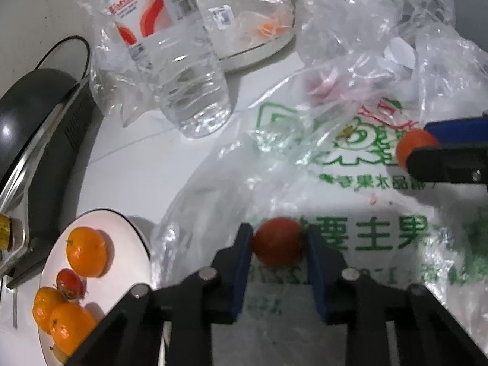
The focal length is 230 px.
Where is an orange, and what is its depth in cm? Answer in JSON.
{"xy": [87, 247], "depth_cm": 11.8}
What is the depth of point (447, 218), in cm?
11.4
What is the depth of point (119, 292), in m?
0.121
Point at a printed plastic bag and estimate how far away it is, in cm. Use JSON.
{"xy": [362, 0], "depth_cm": 12.7}
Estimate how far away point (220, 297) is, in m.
0.069
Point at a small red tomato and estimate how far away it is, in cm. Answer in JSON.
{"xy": [277, 240], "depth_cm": 10.8}
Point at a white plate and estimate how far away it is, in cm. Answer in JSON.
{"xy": [128, 265], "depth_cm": 13.1}
